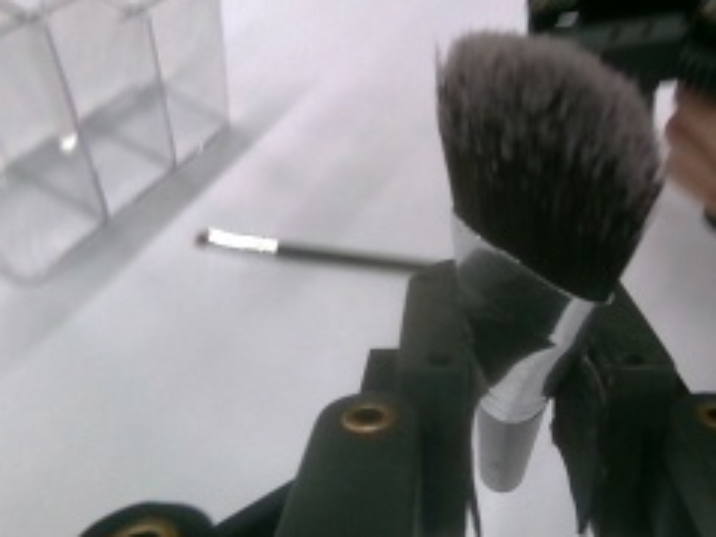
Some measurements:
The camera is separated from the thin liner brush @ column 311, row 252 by 29.2 centimetres.
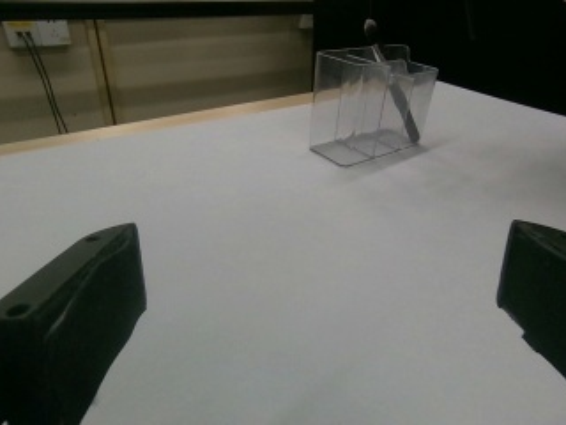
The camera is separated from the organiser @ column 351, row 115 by 36.0 centimetres.
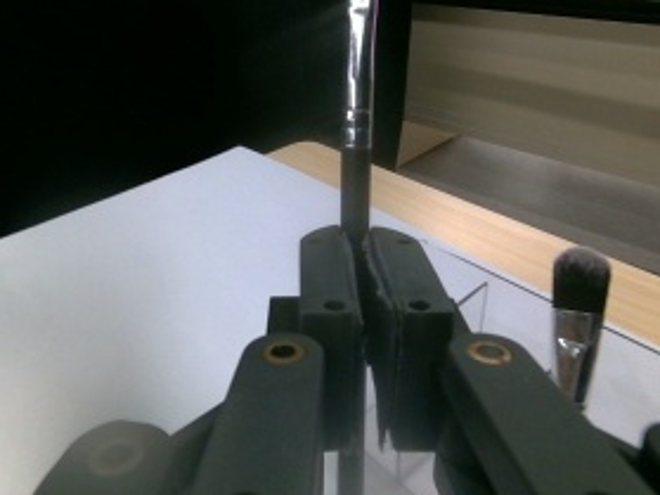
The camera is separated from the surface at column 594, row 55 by 127.0 centimetres.
